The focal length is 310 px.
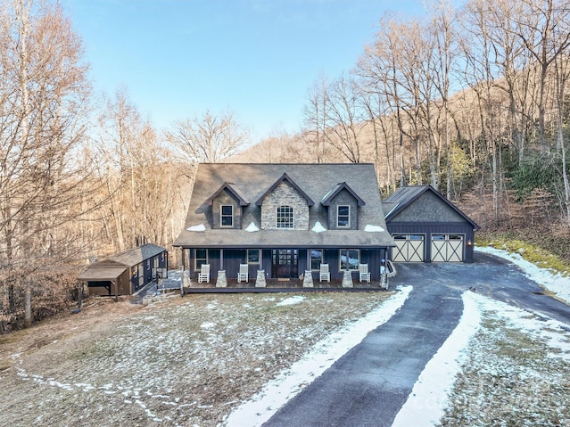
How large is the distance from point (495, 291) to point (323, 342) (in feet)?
32.4

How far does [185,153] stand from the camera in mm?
30719

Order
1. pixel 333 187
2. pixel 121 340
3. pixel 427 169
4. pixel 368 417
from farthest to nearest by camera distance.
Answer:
pixel 427 169
pixel 333 187
pixel 121 340
pixel 368 417

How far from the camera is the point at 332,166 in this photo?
66.2ft

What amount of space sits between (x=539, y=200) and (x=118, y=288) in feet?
88.6

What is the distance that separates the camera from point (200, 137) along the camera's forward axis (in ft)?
102

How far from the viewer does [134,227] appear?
1043 inches

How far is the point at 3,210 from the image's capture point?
26.6 feet

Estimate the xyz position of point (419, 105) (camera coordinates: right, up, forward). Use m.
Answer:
(12.47, 9.99, 28.83)

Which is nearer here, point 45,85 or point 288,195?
point 45,85

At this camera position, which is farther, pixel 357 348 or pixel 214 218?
pixel 214 218

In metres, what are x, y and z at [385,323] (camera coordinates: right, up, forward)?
(3.58, -3.90, 11.06)

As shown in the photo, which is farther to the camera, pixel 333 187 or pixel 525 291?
pixel 333 187

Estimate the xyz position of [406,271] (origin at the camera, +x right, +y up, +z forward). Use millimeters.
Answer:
(7325, -3503, 18801)

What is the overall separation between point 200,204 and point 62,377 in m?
10.7

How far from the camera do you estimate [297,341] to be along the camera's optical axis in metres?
9.68

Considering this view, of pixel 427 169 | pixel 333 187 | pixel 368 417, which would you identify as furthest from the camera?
pixel 427 169

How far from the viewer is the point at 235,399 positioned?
686cm

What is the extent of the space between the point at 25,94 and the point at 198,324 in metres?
8.75

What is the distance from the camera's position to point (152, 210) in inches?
1133

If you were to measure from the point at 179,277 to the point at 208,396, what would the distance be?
13113 mm

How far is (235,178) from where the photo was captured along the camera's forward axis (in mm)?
19224

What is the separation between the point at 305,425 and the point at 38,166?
8584mm
